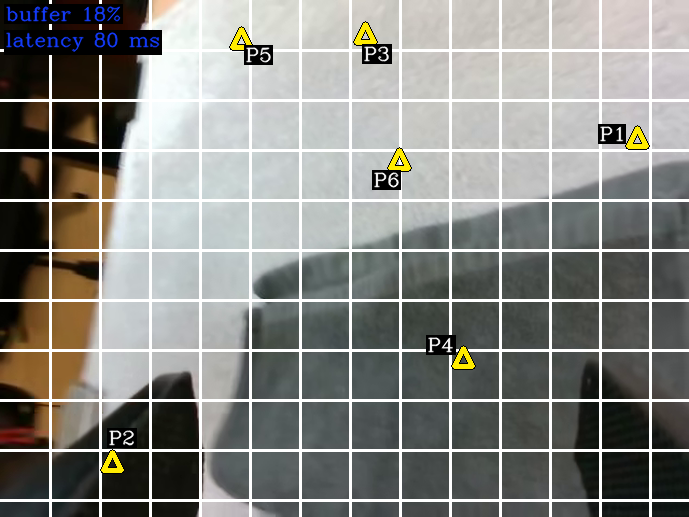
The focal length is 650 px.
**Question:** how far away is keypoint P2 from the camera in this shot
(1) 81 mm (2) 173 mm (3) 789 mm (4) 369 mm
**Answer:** (1) 81 mm

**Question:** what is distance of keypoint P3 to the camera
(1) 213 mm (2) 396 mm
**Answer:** (2) 396 mm

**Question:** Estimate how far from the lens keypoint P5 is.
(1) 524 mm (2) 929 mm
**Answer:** (1) 524 mm

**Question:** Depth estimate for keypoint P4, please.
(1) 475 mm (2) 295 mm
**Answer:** (2) 295 mm

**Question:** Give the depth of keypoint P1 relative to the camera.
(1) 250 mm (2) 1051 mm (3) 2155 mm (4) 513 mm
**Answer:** (1) 250 mm

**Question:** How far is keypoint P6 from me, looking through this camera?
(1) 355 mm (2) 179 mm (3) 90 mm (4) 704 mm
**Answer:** (1) 355 mm

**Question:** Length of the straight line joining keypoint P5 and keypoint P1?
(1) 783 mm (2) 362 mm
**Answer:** (2) 362 mm

